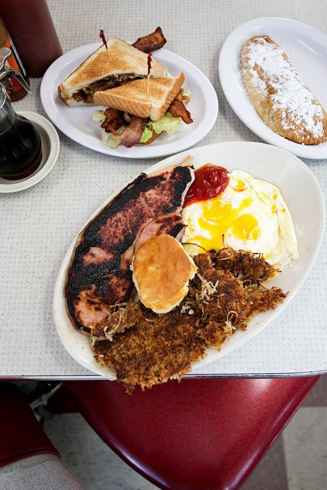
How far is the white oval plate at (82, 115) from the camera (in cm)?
52.4
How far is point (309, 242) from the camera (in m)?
0.455
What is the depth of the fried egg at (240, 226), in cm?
46.2
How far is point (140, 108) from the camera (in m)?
0.497
